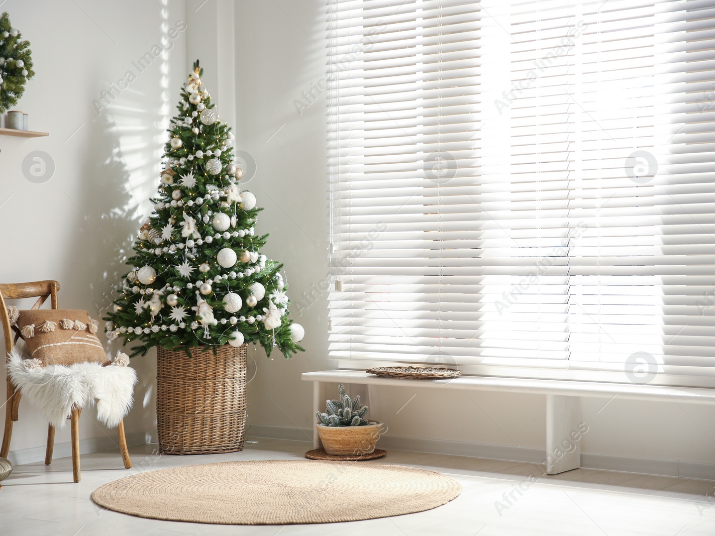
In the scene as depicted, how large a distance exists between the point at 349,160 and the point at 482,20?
1.09 m

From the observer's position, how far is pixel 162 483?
329 cm

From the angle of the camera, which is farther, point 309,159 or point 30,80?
point 309,159

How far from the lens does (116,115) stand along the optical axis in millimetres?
4342

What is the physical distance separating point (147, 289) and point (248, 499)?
1459 mm

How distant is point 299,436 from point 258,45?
8.30 feet

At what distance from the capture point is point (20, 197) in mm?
3785

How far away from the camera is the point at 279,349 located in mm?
4611

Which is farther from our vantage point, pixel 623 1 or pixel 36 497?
pixel 623 1

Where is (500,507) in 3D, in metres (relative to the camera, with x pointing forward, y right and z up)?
(2.91, 0.56, -0.95)

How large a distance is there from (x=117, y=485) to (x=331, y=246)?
186cm

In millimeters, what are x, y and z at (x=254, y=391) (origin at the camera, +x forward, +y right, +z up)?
(4736, -664, -801)

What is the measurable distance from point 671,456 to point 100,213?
332cm

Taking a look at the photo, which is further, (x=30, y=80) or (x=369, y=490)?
(x=30, y=80)

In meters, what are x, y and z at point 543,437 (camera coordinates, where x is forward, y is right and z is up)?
(3.84, 0.97, -0.88)

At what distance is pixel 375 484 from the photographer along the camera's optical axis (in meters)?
3.25

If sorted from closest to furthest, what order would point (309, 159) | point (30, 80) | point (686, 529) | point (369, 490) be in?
point (686, 529)
point (369, 490)
point (30, 80)
point (309, 159)

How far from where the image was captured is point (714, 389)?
3435 millimetres

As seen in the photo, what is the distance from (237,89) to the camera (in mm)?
4861

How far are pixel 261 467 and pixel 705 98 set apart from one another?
278 centimetres

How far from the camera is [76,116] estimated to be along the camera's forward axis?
4.10 meters

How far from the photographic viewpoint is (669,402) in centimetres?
350

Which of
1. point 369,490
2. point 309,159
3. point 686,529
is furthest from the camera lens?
point 309,159
